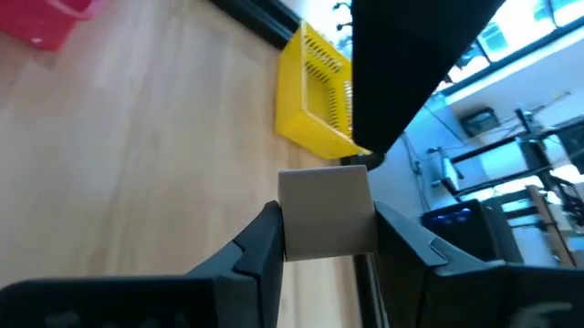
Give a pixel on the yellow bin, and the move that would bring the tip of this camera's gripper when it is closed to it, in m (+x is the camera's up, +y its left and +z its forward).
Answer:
(318, 91), offset (0.124, -0.021, 0.320)

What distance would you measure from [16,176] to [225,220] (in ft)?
0.433

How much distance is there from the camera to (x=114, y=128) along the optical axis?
0.680 ft

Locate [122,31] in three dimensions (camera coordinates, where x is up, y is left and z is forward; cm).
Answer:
(11.0, 14.4, 24.2)

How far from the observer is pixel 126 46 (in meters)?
0.238

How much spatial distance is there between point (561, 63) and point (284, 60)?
4.848 m

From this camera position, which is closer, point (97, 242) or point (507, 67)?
point (97, 242)

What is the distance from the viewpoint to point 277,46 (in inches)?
15.78

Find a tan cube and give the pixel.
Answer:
(326,214)

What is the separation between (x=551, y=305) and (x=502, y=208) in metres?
3.005

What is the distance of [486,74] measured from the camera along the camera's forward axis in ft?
13.819

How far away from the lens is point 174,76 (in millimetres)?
262

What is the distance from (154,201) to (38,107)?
8.9 centimetres

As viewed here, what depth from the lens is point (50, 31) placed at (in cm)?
18.0

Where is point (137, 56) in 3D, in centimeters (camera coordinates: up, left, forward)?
(8.9, 13.2, 24.2)

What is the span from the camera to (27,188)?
162 millimetres

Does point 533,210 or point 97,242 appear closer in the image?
point 97,242

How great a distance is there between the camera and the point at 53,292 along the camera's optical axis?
3.6 cm

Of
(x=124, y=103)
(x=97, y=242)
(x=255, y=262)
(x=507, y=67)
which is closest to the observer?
(x=255, y=262)
